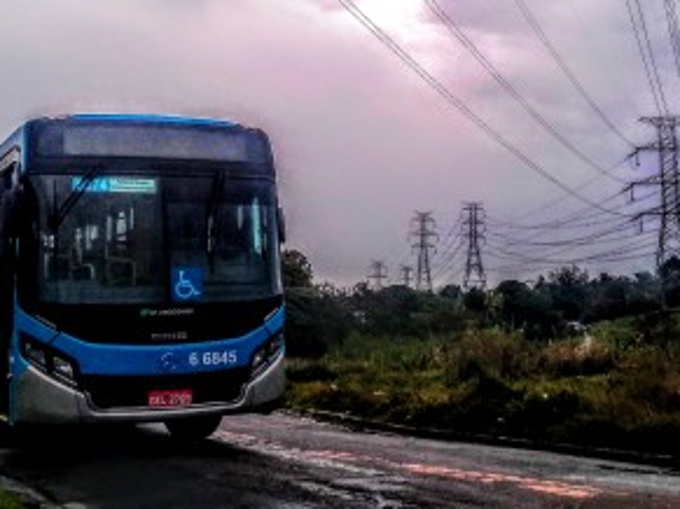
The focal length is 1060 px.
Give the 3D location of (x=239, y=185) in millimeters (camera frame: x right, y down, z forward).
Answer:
(-1194, -821, 12477)

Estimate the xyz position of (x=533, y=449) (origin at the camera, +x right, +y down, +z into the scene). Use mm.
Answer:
(2923, 2920, 16365)

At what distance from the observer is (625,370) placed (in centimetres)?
2076

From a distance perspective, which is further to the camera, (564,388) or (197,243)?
(564,388)

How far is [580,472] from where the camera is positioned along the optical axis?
12.6 m

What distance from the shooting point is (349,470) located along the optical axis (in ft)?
40.1

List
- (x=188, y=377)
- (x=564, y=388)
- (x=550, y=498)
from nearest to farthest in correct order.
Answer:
(x=550, y=498)
(x=188, y=377)
(x=564, y=388)

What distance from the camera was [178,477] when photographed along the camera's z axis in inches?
452

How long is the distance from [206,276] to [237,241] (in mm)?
601

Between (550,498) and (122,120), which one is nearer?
(550,498)

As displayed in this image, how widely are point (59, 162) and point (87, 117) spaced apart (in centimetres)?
74

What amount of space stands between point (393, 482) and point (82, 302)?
3.82 meters

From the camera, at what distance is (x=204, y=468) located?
1224 cm

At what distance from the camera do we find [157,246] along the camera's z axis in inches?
469

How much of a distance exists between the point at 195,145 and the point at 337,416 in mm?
12217

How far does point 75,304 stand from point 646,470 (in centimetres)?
722

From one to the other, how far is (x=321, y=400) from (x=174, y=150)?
582 inches

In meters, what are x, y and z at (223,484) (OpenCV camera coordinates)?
(-1.18, 2.30, 10.88)

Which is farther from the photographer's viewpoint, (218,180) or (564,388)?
(564,388)

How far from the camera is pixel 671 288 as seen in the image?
6562 cm

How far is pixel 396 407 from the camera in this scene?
72.5 feet

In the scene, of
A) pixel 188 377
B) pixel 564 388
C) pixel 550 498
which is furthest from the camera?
pixel 564 388

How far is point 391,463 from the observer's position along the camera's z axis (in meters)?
13.1
